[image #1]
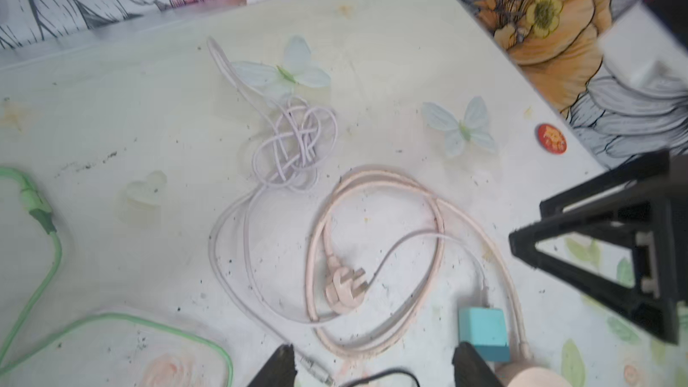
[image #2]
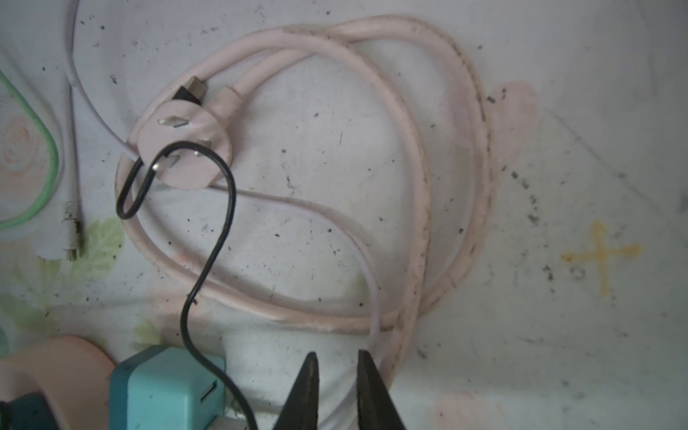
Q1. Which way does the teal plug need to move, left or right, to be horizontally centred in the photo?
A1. Right.

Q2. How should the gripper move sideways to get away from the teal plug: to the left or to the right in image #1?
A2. Left.

